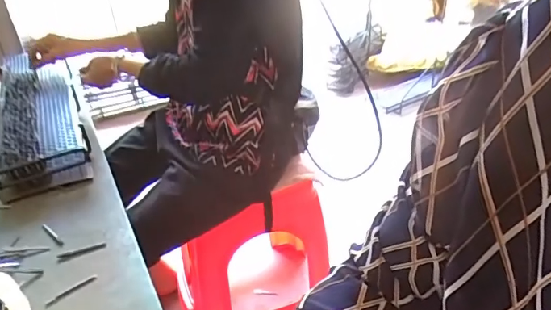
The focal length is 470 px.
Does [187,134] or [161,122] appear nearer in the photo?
[187,134]

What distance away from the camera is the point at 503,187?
0.255m

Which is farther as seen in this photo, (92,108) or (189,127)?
(92,108)

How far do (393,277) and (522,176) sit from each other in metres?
0.131

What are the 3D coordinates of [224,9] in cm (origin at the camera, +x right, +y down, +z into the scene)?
(-8.6, -24.3, 79.7)

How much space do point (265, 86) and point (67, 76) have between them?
678 mm

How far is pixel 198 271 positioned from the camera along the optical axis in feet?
3.302

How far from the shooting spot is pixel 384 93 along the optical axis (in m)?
2.569

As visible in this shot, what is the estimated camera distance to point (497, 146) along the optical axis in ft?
0.825

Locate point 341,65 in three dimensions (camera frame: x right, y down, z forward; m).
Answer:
(0.401, -0.540, 2.893)

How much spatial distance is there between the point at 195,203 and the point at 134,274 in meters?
0.315

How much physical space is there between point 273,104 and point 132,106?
6.556ft

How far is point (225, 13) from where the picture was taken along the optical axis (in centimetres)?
81.4

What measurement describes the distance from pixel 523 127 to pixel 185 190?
0.735 metres

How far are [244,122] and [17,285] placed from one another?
18.63 inches

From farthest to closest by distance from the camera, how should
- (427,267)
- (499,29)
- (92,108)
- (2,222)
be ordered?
(92,108) → (2,222) → (427,267) → (499,29)

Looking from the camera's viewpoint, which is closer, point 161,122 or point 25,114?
point 25,114

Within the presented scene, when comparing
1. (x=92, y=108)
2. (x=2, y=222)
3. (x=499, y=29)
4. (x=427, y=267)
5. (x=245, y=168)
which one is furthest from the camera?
(x=92, y=108)

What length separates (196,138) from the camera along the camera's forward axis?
3.188 ft

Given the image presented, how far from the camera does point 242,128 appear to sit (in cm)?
90.6

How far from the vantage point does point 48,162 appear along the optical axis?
2.661ft

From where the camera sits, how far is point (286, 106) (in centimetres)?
98.4

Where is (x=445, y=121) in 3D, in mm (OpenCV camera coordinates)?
(102, -20, 285)
